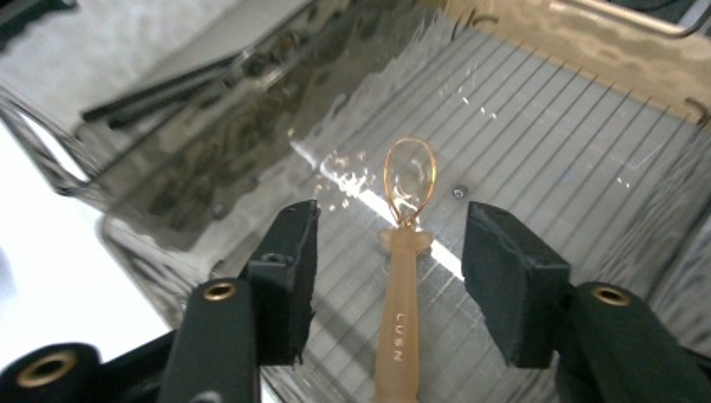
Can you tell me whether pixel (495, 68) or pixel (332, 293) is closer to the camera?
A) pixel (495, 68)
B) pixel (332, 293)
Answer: B)
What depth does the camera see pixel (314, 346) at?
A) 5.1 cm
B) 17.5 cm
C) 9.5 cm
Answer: B)
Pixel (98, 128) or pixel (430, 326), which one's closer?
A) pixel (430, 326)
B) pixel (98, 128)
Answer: A)
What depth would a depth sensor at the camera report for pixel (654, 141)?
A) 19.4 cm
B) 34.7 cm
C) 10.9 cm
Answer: A)
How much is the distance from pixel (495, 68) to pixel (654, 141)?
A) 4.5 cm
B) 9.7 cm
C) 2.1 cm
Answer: B)
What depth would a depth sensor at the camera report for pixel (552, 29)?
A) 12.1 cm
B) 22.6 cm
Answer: B)
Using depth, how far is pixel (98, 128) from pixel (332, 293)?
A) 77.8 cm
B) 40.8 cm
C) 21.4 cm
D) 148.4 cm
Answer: C)
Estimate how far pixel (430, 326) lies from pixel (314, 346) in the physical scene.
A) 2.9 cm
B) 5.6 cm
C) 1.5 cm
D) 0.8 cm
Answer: B)
